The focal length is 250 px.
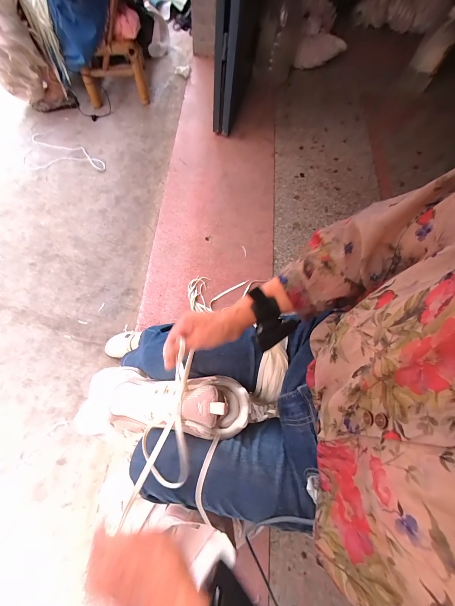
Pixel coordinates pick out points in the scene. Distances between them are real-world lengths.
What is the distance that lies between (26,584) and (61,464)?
29.4 cm

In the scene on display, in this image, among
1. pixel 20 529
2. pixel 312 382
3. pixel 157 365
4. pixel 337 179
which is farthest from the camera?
pixel 337 179

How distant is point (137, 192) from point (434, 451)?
1.289 metres

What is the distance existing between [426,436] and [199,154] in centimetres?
136.4

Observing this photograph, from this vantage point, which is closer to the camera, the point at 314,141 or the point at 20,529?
the point at 20,529

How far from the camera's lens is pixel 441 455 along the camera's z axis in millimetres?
154

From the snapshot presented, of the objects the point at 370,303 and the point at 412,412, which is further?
the point at 370,303

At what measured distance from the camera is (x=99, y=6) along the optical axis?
3.198ft

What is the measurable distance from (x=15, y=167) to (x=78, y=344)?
1.045 metres

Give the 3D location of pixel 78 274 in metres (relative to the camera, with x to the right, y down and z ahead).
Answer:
(-0.594, -0.114, 0.982)

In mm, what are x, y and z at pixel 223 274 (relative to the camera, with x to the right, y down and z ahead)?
(-17, -116, 996)

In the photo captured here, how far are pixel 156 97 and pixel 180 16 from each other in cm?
88.5

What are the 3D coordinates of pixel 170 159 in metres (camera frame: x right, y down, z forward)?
(-0.284, -0.709, 1.217)

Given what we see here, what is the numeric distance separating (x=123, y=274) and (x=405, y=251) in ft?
3.073

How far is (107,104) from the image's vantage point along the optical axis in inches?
52.81

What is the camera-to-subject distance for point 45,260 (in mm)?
1013

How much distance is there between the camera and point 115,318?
0.912 metres

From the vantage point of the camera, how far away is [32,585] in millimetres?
678

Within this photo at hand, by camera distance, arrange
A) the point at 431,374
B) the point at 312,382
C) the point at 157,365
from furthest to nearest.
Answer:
the point at 157,365 → the point at 312,382 → the point at 431,374

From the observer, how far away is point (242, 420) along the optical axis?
1.304 feet

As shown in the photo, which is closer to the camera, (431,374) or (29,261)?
(431,374)

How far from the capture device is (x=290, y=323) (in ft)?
1.243

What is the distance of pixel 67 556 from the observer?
694mm
